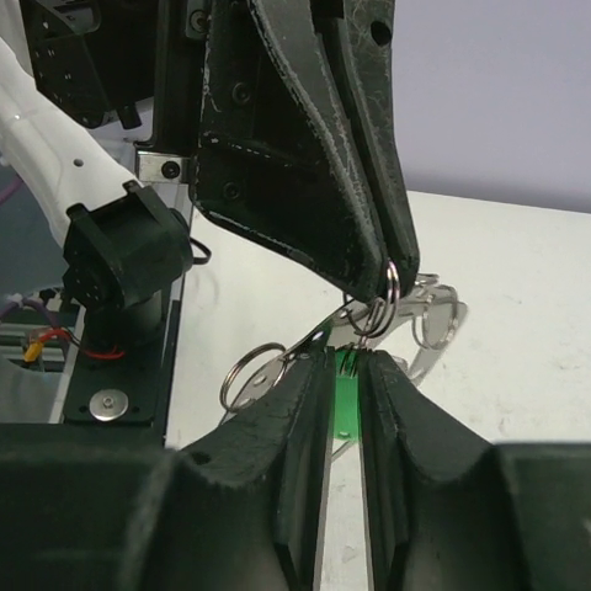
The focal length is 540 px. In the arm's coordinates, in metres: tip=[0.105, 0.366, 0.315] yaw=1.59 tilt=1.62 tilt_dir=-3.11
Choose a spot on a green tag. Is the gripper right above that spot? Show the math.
Green tag: pixel (346, 384)
Going straight down, the gripper lands at: (344, 360)
Offset right in the picture ≈ 0.001 m
Offset up in the picture ≈ -0.008 m
Picture right, in the arm's axes = (cos(yaw), sin(yaw)) = (cos(1.59), sin(1.59)) = (-0.019, 1.000)
Picture up, in the arm's axes = (-sin(yaw), cos(yaw)) = (-1.000, -0.019)
Move = offset right × picture right + offset up × picture up = 0.001 × (-0.019, 1.000) + (-0.008) × (-1.000, -0.019) = (0.008, 0.001) m
Target = tip + move = (0.105, 0.366) + (0.008, 0.001) = (0.113, 0.367) m
Length of the move = √(0.008² + 0.001²) = 0.008 m
Lined up (within 0.02 m)? 0.008 < 0.02, so yes
